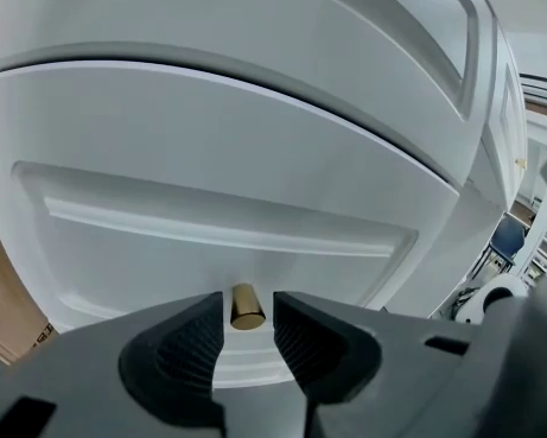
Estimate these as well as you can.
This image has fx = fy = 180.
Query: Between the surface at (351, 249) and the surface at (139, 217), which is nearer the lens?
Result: surface at (139, 217)
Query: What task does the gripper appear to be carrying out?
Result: It appears to be about to grasp a knob in order to open or close a cabinet door or drawer.
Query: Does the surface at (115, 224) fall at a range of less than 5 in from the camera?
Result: yes
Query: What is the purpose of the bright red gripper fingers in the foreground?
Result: The gripper fingers are black, not red.
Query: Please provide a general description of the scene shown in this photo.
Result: The photo shows a close, wide-angle view of white panelled cabinet fronts, with a brass-coloured knob positioned between two black gripper fingers. A wooden surface is partly visible at the left edge. At the right, the background contains a blue chair and other items that are harder to make out.
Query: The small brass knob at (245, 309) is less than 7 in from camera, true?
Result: yes
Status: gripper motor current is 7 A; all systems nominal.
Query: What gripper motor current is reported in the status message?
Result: 7 A
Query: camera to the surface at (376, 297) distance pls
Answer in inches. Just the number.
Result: 7.3
